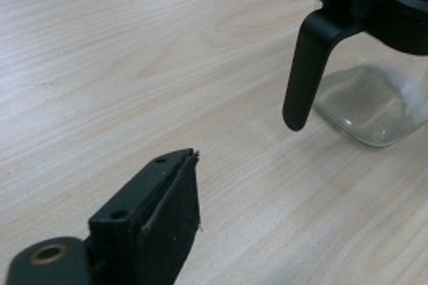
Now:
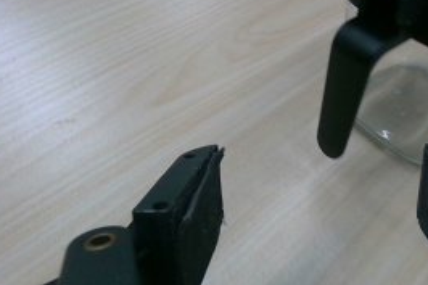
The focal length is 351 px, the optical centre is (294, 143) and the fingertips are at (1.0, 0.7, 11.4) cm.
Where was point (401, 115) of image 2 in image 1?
[357, 104]
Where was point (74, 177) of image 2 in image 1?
[57, 133]
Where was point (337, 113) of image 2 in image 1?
[299, 91]
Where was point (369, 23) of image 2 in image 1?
[330, 13]
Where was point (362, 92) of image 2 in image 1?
[322, 72]
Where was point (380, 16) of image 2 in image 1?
[339, 9]
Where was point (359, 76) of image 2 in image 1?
[320, 56]
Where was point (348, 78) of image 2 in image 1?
[310, 58]
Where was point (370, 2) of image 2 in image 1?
out of view
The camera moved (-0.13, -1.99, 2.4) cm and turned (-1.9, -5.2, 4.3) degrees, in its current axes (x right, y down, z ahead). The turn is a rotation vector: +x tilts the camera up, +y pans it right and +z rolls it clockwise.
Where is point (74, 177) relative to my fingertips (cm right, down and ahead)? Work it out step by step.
In image 1: (57, 133)
Lens distortion: small
Corrected for the turn = (57, 133) rotated by (1.9, 5.2, -4.3) degrees = (100, 138)
Parallax in y = 138 - 177 = -39 px
Pixels from centre = 138 - 143 = -5 px
Depth = (focal length * move down - pixels from centre * move ahead) / parallax = (351 * (-1.99) - (-5) * 2.4) / (-39) = (-698.49 - (-12)) / (-39) = -686.49 / (-39) = 17.6 cm
Right of the camera = (x - centre x) * depth / focal length = (74 - 294) * 17.6 / 351 = -11.0 cm
Down from the camera = (y - centre y) * depth / focal length = (177 - 143) * 17.6 / 351 = 1.7 cm
Offset = (right, down, depth) - fingertips = (-11.0, 1.7, 17.6) - (1.0, 0.7, 11.4) = (-12.0, 1.0, 6.2) cm
If I closed now, would that point be between the fingertips? no
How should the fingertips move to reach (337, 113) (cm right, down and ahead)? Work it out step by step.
In image 1: (299, 91)
Lens distortion: small
Corrected for the turn = (299, 91) rotated by (1.9, 5.2, -4.3) degrees = (327, 77)
Parallax in y = 77 - 113 = -36 px
Pixels from centre = 77 - 143 = -66 px
Depth = (focal length * move down - pixels from centre * move ahead) / parallax = (351 * (-1.99) - (-66) * 2.4) / (-36) = (-698.49 - (-158.4)) / (-36) = -540.09 / (-36) = 15.0 cm
Right of the camera = (x - centre x) * depth / focal length = (337 - 294) * 15.0 / 351 = 1.8 cm
Down from the camera = (y - centre y) * depth / focal length = (113 - 143) * 15.0 / 351 = -1.3 cm
Offset = (right, down, depth) - fingertips = (1.8, -1.3, 15.0) - (1.0, 0.7, 11.4) = (0.8, -2.0, 3.6) cm
If I closed now, would that point be between the fingertips? no
